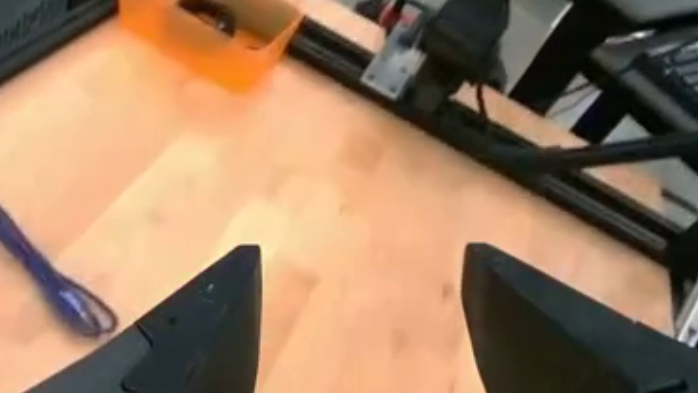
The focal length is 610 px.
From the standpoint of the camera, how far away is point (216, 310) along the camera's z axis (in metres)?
0.077

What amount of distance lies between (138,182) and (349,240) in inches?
8.09

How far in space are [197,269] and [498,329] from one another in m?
0.443

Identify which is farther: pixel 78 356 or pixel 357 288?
pixel 357 288

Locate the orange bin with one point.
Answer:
(204, 17)

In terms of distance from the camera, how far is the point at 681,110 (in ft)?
3.009

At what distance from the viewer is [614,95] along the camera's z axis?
0.971 meters

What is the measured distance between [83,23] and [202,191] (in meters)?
0.242

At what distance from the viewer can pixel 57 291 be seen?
0.433 meters

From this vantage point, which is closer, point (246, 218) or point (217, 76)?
point (246, 218)

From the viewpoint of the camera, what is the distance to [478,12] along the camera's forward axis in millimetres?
665

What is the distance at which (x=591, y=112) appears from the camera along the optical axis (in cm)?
147.1

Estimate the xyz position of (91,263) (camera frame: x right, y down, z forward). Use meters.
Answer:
(-0.203, 0.053, 0.470)

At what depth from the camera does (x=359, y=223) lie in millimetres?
615

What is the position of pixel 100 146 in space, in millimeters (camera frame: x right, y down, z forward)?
(-230, -46, 547)

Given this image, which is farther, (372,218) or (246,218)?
(372,218)

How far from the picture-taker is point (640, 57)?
3.141 ft
